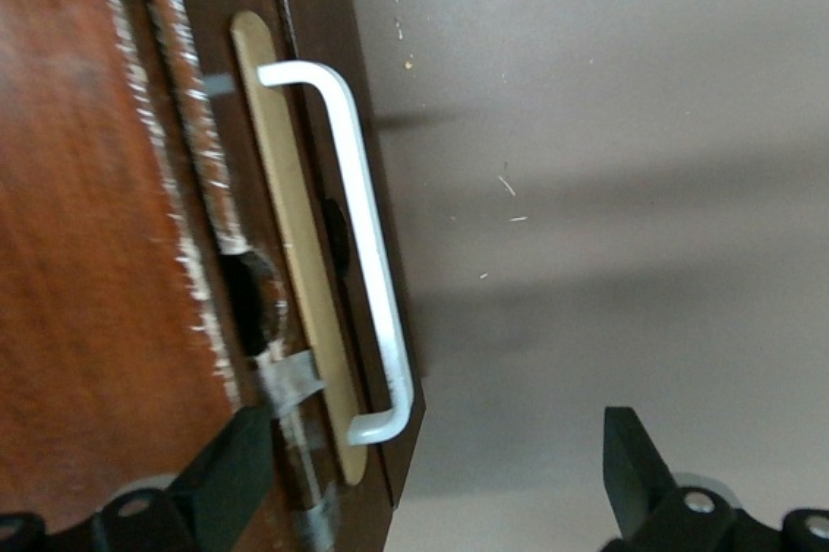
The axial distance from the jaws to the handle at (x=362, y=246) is 8 cm.
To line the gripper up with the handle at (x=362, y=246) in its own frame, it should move 4 cm left and 4 cm up.
